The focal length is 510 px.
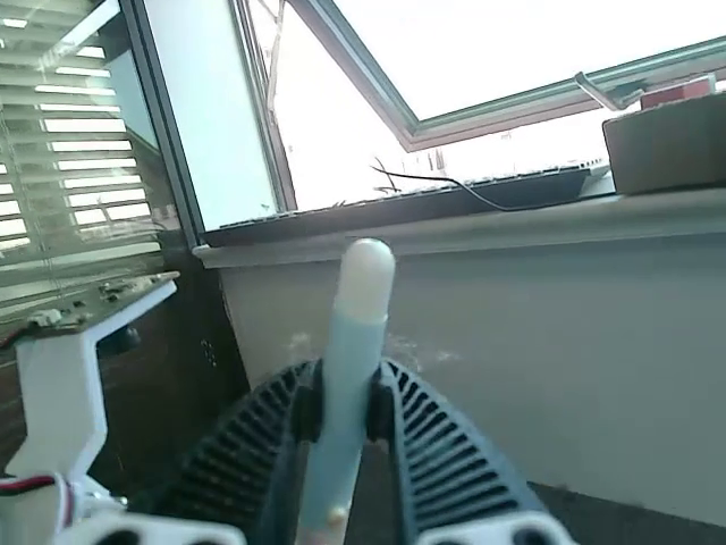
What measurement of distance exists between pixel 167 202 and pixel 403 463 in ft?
2.562

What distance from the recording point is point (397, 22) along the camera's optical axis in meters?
0.977

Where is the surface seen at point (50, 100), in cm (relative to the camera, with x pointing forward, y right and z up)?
(70.6, -45.0, 23.8)

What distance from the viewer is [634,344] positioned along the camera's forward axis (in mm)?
406

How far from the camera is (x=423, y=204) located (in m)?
0.475

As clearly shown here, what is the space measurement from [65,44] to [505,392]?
75.3cm

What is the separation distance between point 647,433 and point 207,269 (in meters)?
0.616

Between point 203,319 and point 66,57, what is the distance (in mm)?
420

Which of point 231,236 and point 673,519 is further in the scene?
point 231,236

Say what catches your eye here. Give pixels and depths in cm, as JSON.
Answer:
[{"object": "pale blue pen", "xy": [349, 329], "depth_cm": 11.6}]

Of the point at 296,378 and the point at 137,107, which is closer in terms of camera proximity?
the point at 296,378

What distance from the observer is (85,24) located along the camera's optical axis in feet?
2.445

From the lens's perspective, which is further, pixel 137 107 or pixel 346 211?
pixel 137 107

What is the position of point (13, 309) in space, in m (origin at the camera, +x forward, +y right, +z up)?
(0.651, -0.462, -0.046)

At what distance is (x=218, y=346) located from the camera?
78.8cm

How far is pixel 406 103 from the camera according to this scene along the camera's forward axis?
112.7cm

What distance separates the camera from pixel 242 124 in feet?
2.848

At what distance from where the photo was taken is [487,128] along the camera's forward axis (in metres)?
1.048
